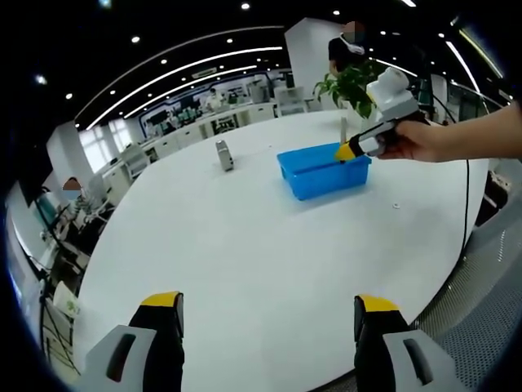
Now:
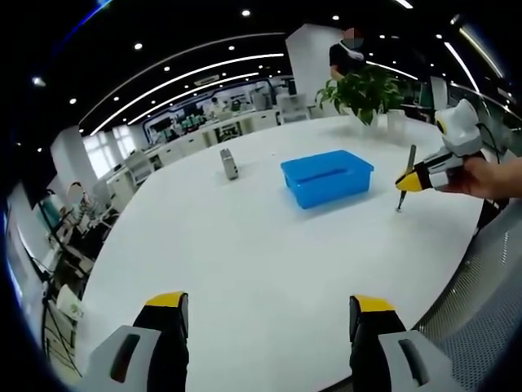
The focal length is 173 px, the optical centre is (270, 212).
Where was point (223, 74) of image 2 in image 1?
[221, 67]
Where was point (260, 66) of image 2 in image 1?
[258, 59]
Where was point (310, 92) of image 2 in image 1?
[308, 85]
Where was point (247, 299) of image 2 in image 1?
[242, 292]
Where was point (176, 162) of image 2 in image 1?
[172, 155]
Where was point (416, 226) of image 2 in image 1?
[414, 221]
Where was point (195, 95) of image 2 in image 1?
[192, 87]
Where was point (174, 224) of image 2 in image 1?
[168, 217]
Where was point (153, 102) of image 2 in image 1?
[150, 95]
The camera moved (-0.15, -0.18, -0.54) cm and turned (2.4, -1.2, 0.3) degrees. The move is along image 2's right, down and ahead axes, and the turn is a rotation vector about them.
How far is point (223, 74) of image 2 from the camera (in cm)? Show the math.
In image 1: (221, 67)
Lens distortion: too large to triangulate
Estimated depth ≈ 394.0 cm
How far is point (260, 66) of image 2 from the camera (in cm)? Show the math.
In image 1: (258, 59)
Lens distortion: too large to triangulate
Estimated depth ≈ 398.2 cm
